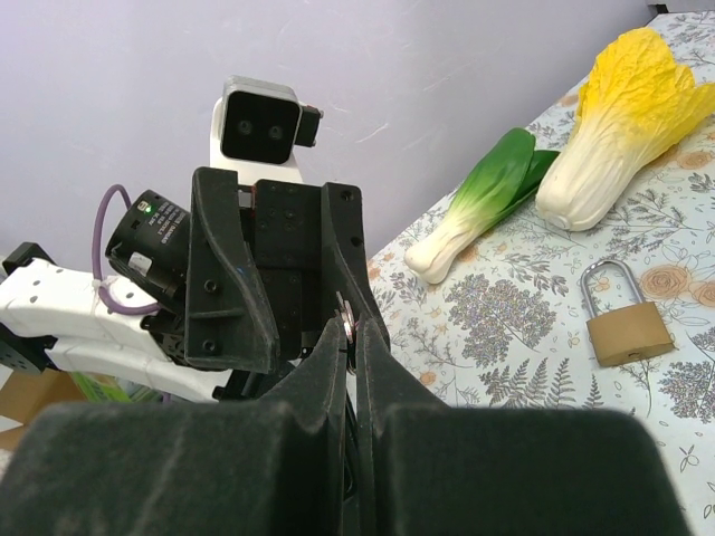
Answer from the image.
The depth of the surface at 606,255 is 44.9 cm.
Relative to the surface at 582,385, the surface at 220,384 is further back by 7.5 cm.
Seen from the camera, the surface at 254,174 lies at a depth of 25.7 cm.
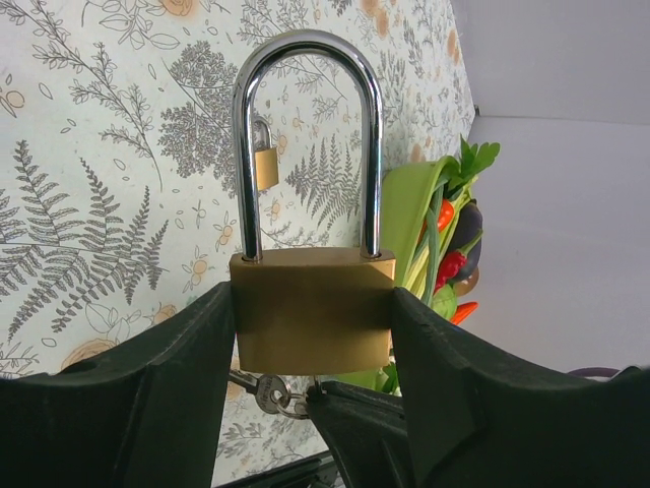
The depth of the surface at 155,126 is 24.7 cm.
Relative to the surface at 362,446, the surface at 159,200 is further back by 8.9 cm.
Seen from the camera, the surface at 432,121 lies at a depth of 65.4 cm.
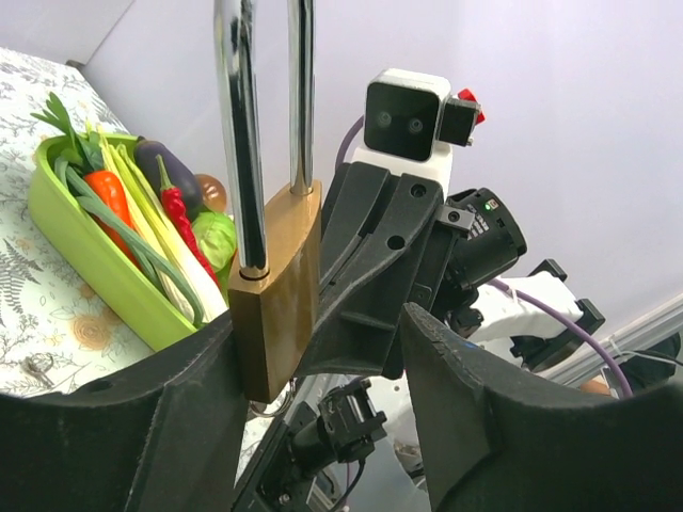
The depth of the surface at 212,382 is 9.4 cm.
Relative to the surface at 126,481, the surface at 548,350 is further back by 42.7 cm.
Seen from the camera, the surface at 102,353 lies at a depth of 44.6 cm.
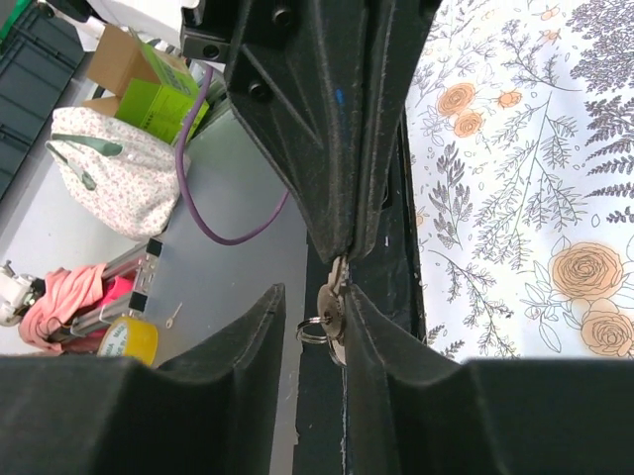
The depth of the surface at 242,61 is 13.6 cm.
Seen from the camera, the surface at 59,29 lies at a depth of 209.8 cm.
